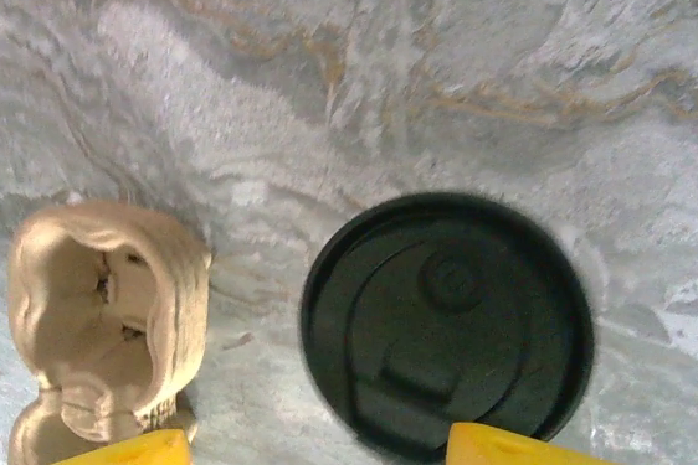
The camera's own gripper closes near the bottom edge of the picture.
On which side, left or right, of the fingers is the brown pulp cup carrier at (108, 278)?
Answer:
Left.
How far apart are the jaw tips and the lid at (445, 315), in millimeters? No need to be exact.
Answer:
59 millimeters.
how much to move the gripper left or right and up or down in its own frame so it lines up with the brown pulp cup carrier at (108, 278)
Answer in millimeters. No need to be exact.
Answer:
Left: 122 millimeters; down: 56 millimeters.
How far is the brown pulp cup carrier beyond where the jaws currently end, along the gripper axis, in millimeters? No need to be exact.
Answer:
188 millimeters.
